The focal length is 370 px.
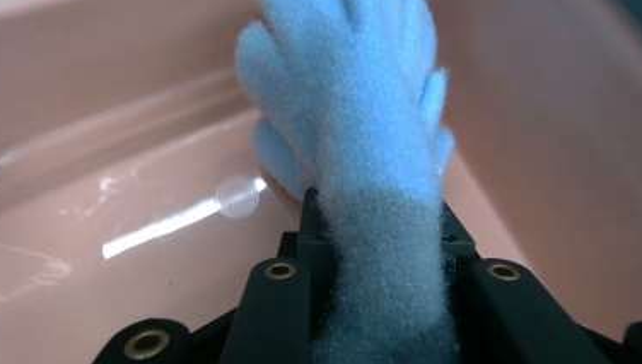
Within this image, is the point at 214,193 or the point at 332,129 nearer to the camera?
the point at 332,129

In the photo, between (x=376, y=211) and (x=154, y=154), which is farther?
(x=154, y=154)

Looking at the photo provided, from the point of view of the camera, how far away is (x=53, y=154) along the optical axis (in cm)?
13.9

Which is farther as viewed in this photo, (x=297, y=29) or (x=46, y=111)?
(x=46, y=111)

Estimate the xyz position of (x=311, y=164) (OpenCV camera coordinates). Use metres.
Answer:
(-0.002, -0.004, 0.096)

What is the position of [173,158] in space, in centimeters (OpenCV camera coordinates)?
(-5.8, -0.9, 14.8)

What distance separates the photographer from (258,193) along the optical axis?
0.146 m

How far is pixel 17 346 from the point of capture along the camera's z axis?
124mm

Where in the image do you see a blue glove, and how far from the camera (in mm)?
[350, 139], 84 mm

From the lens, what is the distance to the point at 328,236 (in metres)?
0.082

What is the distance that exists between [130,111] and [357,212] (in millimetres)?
111

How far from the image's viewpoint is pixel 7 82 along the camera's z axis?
114 mm

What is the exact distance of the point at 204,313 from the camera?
13.2 centimetres

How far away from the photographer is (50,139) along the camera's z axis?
137mm

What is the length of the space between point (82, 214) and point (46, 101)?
0.041 meters

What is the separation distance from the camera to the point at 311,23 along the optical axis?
93mm

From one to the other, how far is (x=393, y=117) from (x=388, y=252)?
3.1 cm

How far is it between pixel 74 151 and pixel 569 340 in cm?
16.0
